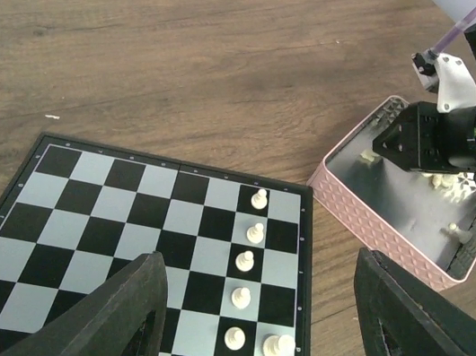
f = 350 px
Can you tell me how I should move the hand, sideways, vertically and forward or back, to get to the white pawn near <234, 338> in cm? Return JSON. Use signs: + is left and down and forward. Answer: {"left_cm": 2.0, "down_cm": 17.9, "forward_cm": 11.1}
Along the gripper's pointing direction, would the black-and-pale checked board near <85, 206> lie beyond a 10 centimeters advance? Return JSON. Answer: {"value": true}
left or right to line up w/ the black-and-pale checked board? Return JSON. Answer: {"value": "left"}
